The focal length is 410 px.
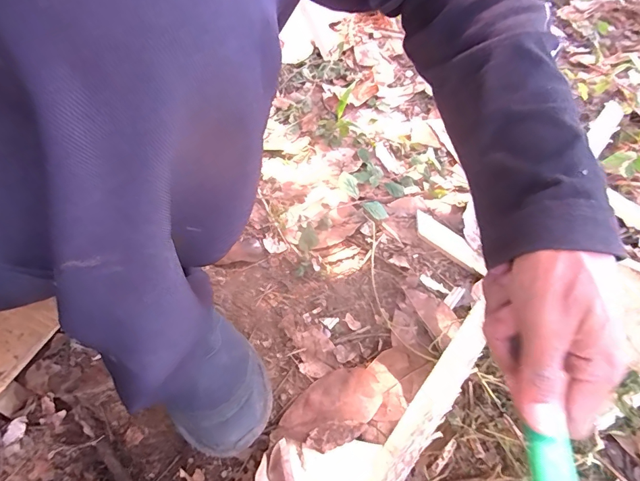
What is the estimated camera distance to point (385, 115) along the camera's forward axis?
2.470ft

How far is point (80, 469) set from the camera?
392 mm

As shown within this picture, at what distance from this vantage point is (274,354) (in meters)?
0.481

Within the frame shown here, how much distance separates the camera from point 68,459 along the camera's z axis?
39.6 centimetres

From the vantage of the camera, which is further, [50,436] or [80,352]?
[80,352]

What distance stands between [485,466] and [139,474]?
1.102ft

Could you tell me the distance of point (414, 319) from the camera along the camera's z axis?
50.3 centimetres

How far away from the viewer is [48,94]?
9.1cm

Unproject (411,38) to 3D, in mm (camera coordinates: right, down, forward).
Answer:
(74, -163, 330)

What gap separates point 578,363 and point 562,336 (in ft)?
0.079

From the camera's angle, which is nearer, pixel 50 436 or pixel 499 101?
pixel 499 101

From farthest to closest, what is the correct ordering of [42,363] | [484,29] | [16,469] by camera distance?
[42,363] > [16,469] > [484,29]

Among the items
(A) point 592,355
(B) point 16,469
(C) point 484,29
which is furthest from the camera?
(B) point 16,469

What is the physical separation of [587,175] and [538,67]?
0.239 feet

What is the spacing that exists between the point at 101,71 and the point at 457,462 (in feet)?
1.472

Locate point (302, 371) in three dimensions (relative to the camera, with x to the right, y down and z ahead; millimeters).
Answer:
(-20, 149, 466)

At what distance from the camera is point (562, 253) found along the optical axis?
22.5 centimetres

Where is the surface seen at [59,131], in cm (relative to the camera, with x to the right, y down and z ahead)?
(-6.6, -2.7, 10.0)

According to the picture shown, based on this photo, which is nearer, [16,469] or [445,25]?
[445,25]

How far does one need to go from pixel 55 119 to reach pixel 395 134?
2.153 ft

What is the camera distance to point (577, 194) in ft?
0.758

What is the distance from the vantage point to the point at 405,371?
0.463 metres
